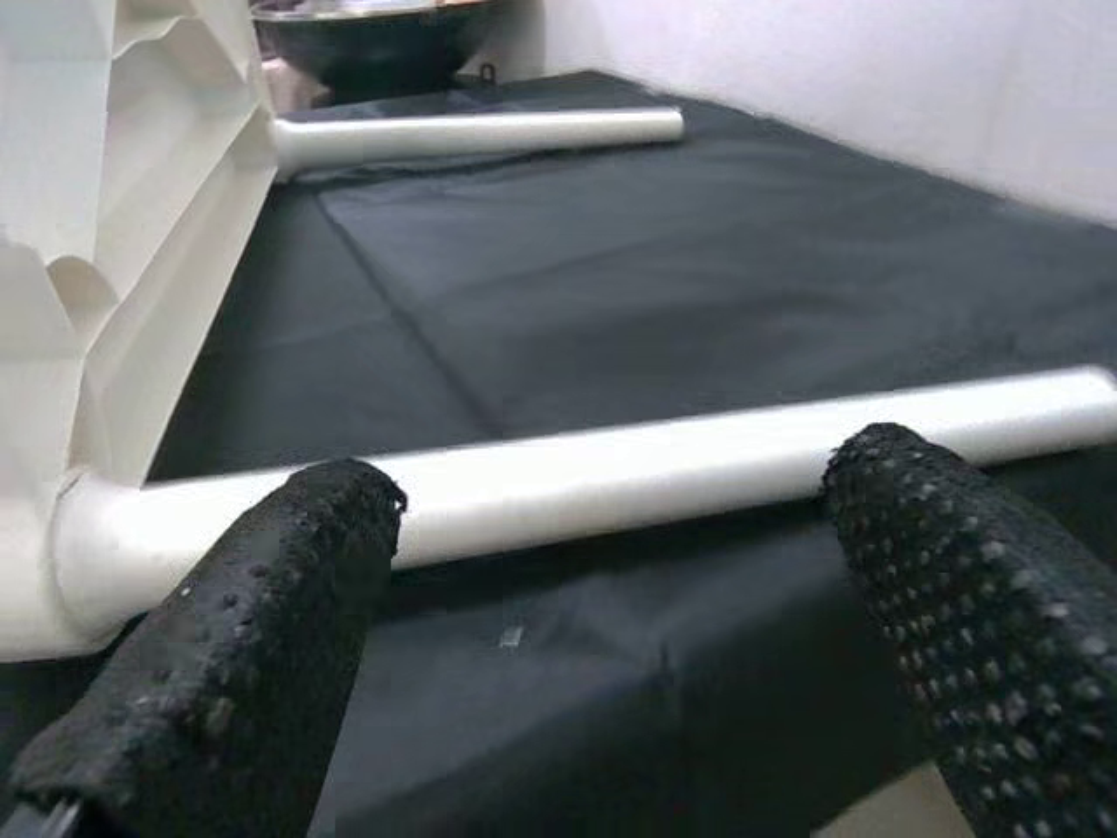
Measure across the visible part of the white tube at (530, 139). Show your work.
Actual span ≈ 38.2 cm
Endpoints: (278, 148), (681, 135)
Span in pixels = sqrt((681 - 278)^2 + (148 - 135)^2) = 403 px
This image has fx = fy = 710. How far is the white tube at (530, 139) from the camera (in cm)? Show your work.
Depth = focal length * actual span / span in pixels = 710 * 38.2 / 403 = 67.3 cm
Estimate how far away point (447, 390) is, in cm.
35.3
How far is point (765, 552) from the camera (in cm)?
25.0
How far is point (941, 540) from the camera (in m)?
0.075
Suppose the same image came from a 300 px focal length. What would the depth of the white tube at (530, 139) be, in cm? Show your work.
Depth = focal length * actual span / span in pixels = 300 * 38.2 / 403 = 28.4 cm
